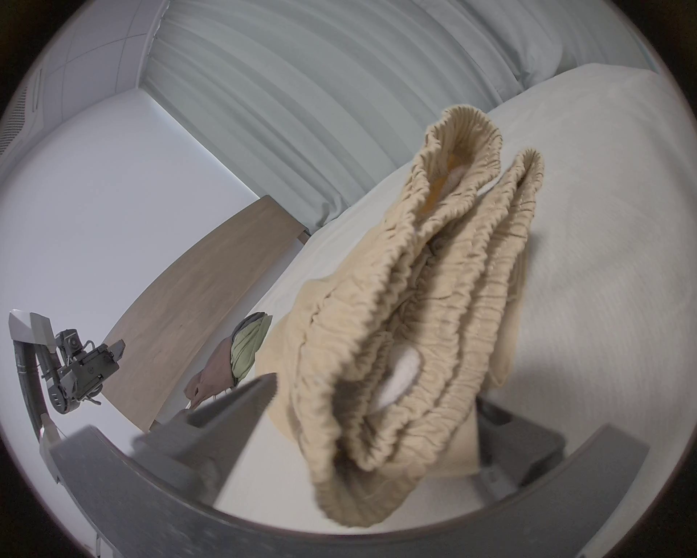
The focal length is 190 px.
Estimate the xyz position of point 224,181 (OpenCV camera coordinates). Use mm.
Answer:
(-884, -701, 1111)

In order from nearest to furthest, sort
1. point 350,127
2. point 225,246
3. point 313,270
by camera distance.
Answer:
point 313,270 < point 350,127 < point 225,246

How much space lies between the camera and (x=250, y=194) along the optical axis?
47.93 inches

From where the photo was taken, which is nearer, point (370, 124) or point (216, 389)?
point (216, 389)

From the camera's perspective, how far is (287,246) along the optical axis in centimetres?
119.6

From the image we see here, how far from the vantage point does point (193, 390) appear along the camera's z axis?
356 mm

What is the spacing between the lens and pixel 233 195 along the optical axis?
1127 mm

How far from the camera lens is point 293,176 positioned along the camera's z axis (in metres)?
1.075

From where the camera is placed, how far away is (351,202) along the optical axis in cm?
110.6

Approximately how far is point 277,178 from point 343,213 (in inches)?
20.59

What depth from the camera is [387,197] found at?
0.532m

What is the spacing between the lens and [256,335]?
39.7 centimetres

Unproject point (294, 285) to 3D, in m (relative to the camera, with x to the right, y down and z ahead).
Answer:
(-0.160, 0.019, 0.555)

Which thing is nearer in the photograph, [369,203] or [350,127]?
[369,203]

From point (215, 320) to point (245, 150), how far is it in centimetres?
107.5

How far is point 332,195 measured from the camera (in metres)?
1.118

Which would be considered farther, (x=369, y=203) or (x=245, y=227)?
(x=245, y=227)

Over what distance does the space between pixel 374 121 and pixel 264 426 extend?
1107 mm

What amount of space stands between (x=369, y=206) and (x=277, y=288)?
1.551 feet

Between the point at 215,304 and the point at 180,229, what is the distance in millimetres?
510

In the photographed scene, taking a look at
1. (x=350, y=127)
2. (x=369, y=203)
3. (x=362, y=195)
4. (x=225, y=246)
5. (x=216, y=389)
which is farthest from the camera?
(x=362, y=195)

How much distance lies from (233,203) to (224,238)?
0.337 m

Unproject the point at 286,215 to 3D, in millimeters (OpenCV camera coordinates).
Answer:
(-438, -456, 1269)
